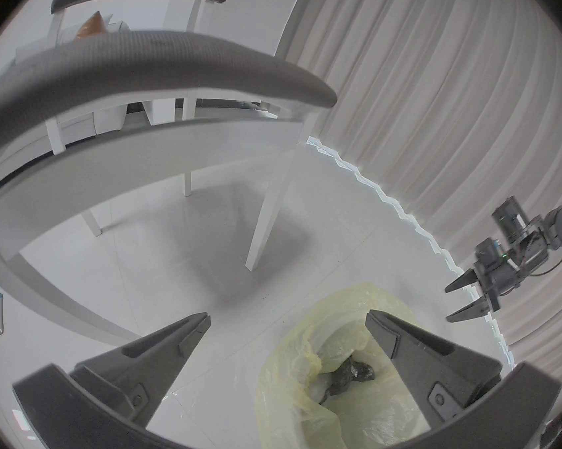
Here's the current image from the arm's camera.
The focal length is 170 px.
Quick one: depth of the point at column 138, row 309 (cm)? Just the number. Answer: 29.5
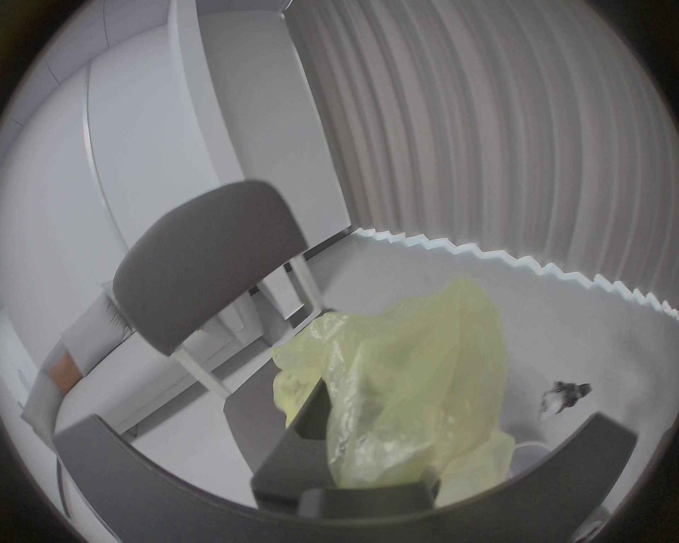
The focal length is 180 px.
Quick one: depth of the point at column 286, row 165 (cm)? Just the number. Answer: 149.1
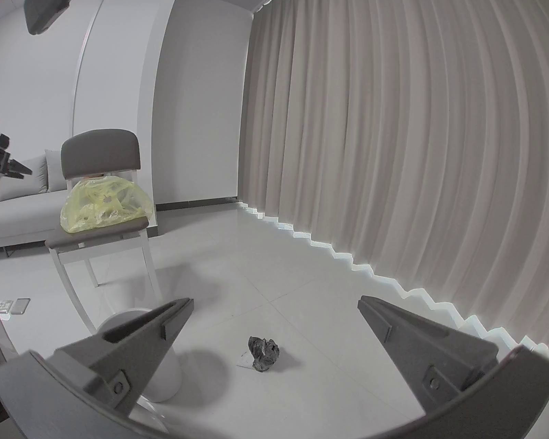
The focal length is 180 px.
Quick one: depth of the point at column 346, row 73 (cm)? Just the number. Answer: 100.9
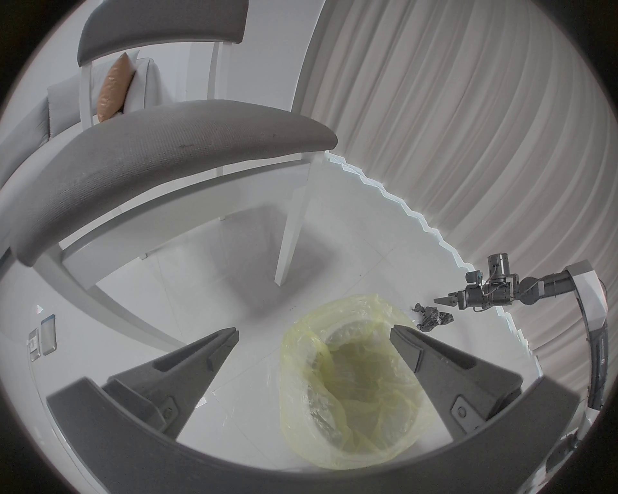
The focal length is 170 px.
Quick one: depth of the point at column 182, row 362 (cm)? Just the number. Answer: 4.9
